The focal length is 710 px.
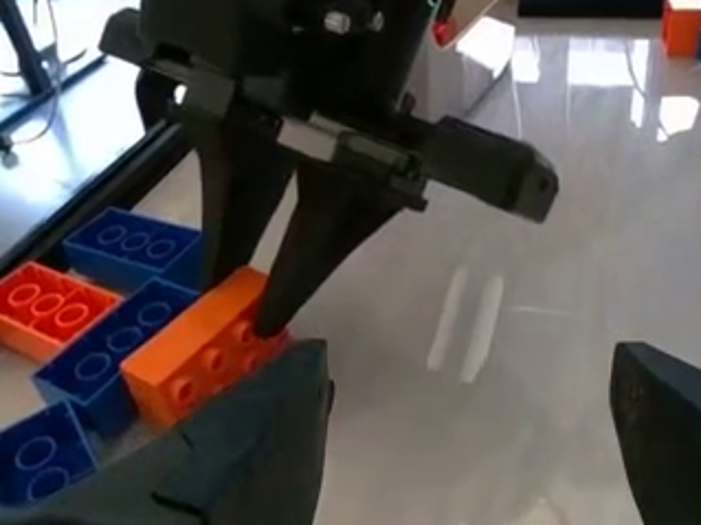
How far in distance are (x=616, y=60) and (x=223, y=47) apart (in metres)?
0.352

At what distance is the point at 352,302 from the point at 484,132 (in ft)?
0.400

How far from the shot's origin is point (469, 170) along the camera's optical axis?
0.212m

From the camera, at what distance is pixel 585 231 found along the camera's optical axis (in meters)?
0.331

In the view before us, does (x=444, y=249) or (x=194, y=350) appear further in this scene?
(x=444, y=249)

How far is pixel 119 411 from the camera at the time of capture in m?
0.268

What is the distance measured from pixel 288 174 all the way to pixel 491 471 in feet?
0.464

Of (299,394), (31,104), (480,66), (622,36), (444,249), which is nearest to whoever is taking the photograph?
(299,394)

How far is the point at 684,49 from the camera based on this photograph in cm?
46.2

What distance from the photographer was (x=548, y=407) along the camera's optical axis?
253 mm

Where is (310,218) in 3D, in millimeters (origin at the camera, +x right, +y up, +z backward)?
(-14, 16, -252)

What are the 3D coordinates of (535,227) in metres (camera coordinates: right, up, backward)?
(0.089, 0.017, -0.338)

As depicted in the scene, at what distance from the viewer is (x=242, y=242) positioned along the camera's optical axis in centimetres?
28.8

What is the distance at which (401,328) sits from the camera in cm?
29.7

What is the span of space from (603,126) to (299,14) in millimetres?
259

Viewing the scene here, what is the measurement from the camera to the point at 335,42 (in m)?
0.230

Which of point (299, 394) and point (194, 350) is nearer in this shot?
point (299, 394)

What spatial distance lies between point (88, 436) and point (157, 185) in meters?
0.200

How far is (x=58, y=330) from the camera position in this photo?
0.297 m

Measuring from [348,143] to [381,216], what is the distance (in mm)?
43

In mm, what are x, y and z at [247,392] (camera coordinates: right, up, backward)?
(-12, -16, -88)

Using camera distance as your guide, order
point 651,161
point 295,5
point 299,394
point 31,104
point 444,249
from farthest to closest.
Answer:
point 31,104 → point 651,161 → point 444,249 → point 295,5 → point 299,394

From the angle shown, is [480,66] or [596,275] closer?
[596,275]
